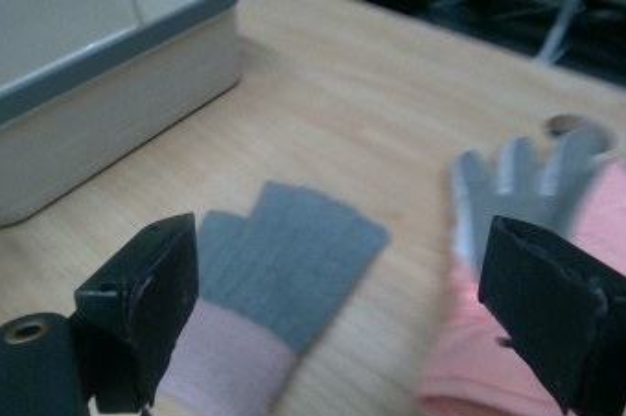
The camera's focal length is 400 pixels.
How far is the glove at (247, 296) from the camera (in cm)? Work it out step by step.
True size ~ 15.1 cm
Endpoints: (178, 398), (319, 194)
Size in pixels = sqrt((319 - 178)**2 + (398 - 194)**2) = 248 px
Depth = focal length * true size / size in pixels = 400 * 15.1 / 248 = 24.4 cm
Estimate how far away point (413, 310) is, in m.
0.232
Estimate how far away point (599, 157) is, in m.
0.306
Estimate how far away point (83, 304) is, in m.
0.064
